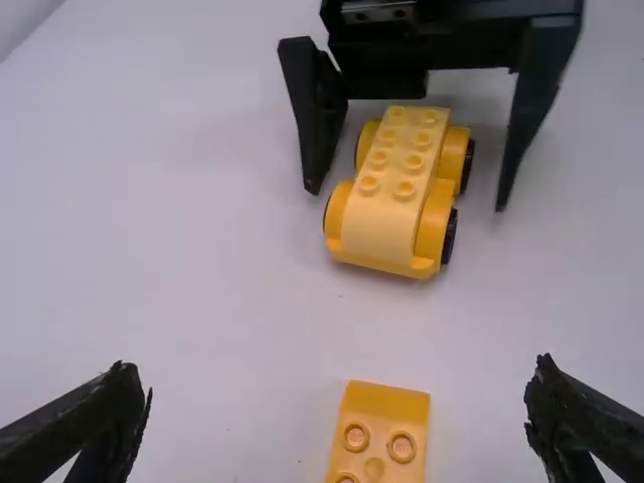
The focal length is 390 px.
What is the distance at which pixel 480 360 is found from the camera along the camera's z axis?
0.537ft

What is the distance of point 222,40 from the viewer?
14.18 inches

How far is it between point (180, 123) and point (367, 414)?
254 mm

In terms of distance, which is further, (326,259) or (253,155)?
(253,155)

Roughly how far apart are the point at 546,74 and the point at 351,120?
5.07 inches

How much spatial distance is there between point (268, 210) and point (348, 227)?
73 millimetres

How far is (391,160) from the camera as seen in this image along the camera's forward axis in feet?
0.604

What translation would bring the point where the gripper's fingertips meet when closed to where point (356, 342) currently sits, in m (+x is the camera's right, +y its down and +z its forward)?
(0.011, 0.009, 0.082)

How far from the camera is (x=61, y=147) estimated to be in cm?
30.6

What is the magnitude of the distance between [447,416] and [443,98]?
0.201 m

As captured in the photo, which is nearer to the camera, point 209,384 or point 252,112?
point 209,384

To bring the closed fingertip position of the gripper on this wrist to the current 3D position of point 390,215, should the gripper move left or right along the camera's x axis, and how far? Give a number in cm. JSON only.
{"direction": "right", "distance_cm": 2.5}

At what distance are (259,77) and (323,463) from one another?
278 mm

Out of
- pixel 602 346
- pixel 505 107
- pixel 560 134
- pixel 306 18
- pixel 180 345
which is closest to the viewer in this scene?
pixel 602 346

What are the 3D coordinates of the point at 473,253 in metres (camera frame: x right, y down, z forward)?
(0.070, 0.004, 0.193)

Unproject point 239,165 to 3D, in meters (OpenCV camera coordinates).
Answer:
(-0.060, -0.052, 0.258)

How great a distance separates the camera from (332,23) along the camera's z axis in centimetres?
20.4

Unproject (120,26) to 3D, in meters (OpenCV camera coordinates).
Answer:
(-0.226, -0.235, 0.417)

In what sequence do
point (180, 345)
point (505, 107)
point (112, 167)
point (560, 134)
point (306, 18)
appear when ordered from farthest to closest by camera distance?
point (306, 18), point (112, 167), point (505, 107), point (560, 134), point (180, 345)

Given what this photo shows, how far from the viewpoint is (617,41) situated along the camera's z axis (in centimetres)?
26.5

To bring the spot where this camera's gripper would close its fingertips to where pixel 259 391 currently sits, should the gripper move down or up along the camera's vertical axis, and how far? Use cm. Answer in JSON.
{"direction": "down", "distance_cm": 3.0}

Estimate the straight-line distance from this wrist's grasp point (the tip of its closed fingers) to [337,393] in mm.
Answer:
77

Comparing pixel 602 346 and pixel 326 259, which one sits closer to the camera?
pixel 602 346

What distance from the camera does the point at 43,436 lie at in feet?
0.210

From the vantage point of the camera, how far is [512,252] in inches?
7.46

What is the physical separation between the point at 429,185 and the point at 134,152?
0.221 m

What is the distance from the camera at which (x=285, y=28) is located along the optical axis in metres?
0.353
